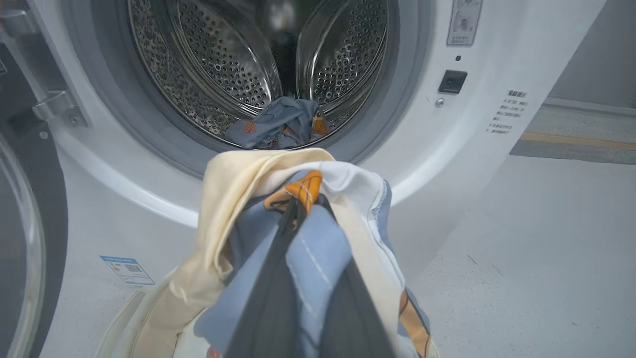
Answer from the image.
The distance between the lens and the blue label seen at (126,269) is 440mm.
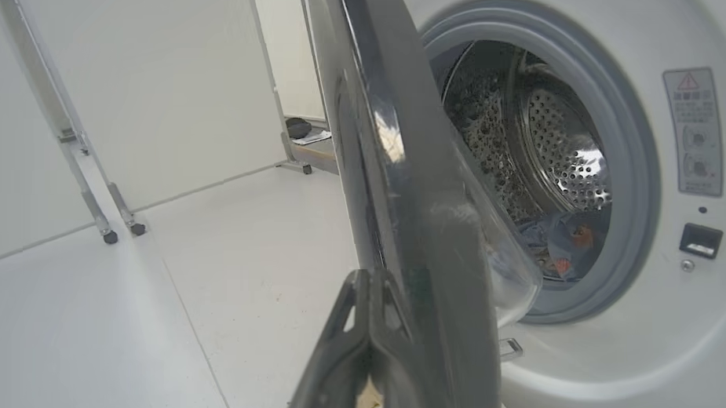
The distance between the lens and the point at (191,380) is 872mm.
